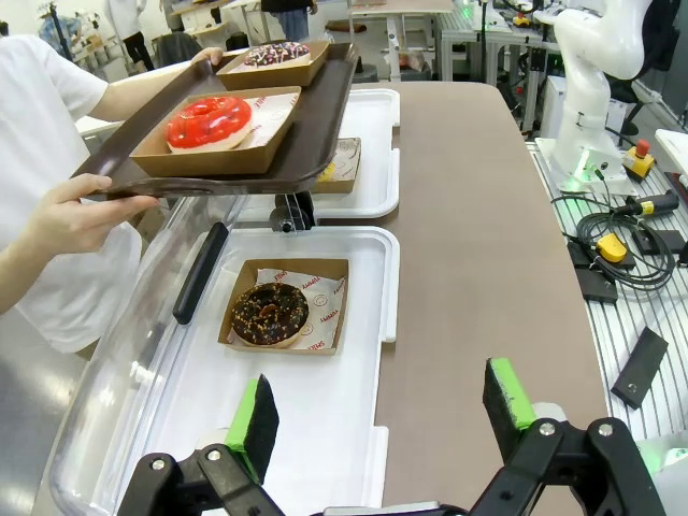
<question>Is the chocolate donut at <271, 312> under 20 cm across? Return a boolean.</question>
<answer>True</answer>
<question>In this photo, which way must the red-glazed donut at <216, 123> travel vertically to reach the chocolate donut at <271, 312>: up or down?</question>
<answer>Down.</answer>
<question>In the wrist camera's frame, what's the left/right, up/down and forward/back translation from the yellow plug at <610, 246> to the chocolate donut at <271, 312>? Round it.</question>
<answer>60 cm left; 9 cm down; 18 cm back.</answer>
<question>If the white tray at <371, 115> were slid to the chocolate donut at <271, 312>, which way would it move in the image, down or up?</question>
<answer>Down.</answer>
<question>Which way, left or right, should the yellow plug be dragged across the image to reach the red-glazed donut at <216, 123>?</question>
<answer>Left.</answer>
